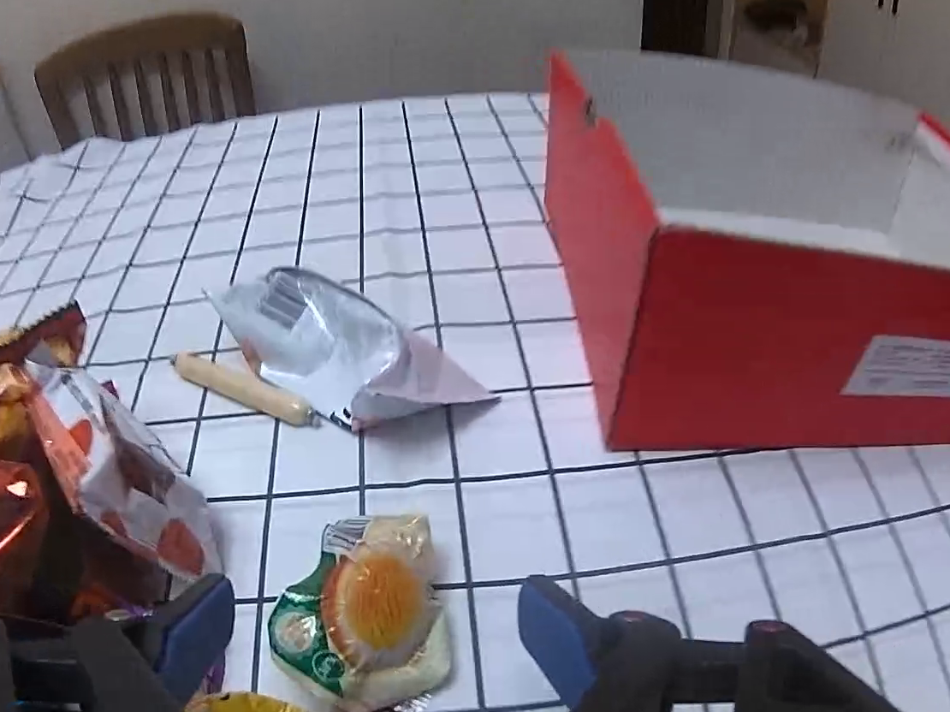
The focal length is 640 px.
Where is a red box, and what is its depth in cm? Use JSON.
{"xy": [813, 317], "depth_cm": 18.5}
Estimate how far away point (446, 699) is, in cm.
19.8
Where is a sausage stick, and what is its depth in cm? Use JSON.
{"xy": [248, 390], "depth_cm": 29.2}
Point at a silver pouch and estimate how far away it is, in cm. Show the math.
Position in the image: (334, 343)
Endpoints: (311, 408), (378, 306)
Size in the image = sqrt((378 - 311)^2 + (408 - 306)^2) = 122 px
Physical size ≈ 5.5 cm
Depth = focal length * physical size / size in the image = 640 * 5.5 / 122 = 28.9 cm
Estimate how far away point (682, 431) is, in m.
0.243
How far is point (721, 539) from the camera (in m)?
0.223
